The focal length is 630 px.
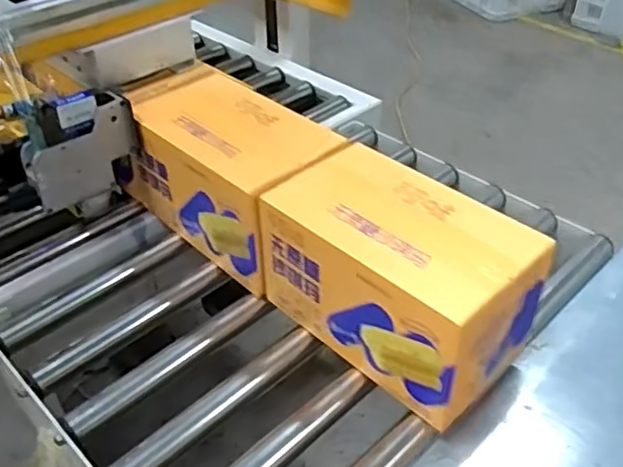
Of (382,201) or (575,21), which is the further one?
(575,21)

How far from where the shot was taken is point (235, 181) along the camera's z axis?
57.4 centimetres

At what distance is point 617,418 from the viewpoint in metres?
0.57

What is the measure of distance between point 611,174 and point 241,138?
1.46m

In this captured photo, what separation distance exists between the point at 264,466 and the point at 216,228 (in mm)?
240

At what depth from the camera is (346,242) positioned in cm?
51.6

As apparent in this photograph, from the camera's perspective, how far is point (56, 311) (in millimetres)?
658

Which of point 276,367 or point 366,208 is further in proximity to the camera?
point 276,367

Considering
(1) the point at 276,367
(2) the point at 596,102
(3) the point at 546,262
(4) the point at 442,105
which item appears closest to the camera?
(3) the point at 546,262

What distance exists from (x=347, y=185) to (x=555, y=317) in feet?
0.88

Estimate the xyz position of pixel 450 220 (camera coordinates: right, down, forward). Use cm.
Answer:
(11.7, -1.1, 53.3)

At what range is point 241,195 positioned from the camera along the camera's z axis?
0.57 m

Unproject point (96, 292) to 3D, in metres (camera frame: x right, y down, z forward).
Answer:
(-0.230, 0.063, 0.676)

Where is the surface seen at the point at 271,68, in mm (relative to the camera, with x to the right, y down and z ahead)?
(-66, -272, 1045)

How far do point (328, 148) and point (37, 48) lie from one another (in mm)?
293

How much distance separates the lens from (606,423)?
563mm

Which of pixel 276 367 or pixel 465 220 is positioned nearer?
pixel 465 220

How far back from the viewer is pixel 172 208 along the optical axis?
2.281ft

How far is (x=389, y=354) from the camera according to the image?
52.7cm

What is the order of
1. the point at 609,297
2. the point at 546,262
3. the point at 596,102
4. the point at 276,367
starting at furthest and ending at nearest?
the point at 596,102
the point at 609,297
the point at 276,367
the point at 546,262

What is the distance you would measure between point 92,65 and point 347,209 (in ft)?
1.09

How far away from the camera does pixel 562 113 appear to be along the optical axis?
2045 mm

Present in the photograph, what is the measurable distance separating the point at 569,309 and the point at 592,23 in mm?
2211
